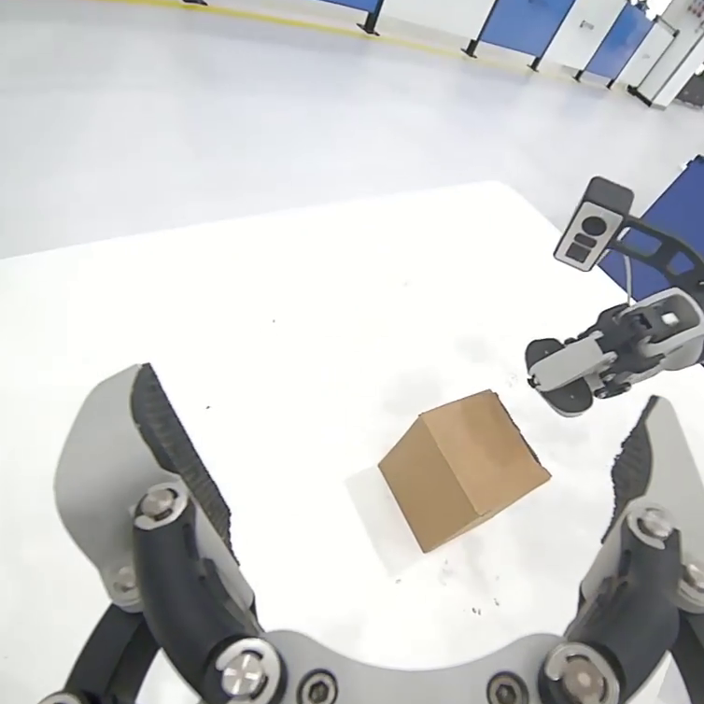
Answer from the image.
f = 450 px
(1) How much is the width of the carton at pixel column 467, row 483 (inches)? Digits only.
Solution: 4.4
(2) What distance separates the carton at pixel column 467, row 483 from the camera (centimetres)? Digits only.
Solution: 30.0
